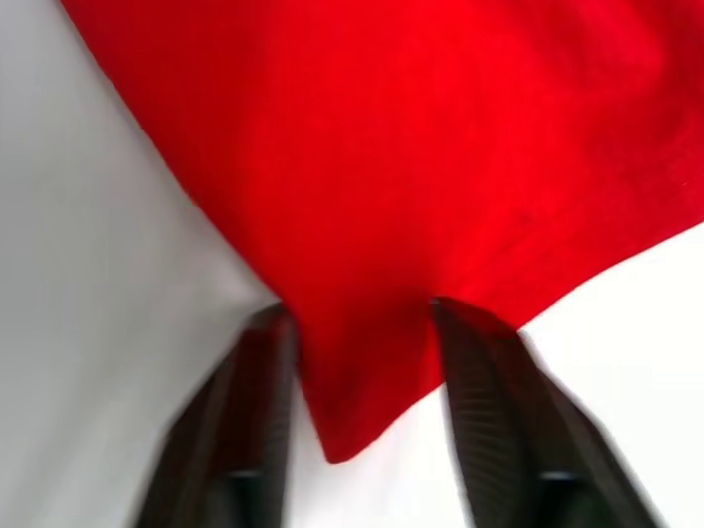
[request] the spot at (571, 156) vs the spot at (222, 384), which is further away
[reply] the spot at (571, 156)
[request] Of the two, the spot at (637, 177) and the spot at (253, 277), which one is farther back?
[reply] the spot at (637, 177)
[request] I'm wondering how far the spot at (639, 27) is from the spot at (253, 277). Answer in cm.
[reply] 10.9 centimeters
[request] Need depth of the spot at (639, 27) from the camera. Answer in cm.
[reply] 11.4 centimeters
